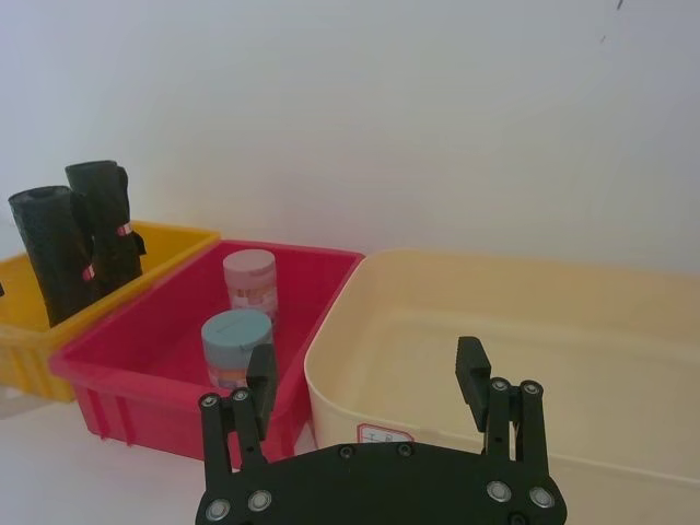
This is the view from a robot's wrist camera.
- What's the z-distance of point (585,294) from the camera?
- 42.0 centimeters.
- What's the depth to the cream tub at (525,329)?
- I'd say 43.8 centimeters.
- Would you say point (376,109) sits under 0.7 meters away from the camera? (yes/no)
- yes
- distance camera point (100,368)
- Estimated at 28.7 centimeters.
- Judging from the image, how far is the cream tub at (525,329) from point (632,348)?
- Roughly 9.9 centimeters in a straight line.
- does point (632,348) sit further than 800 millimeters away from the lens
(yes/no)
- no
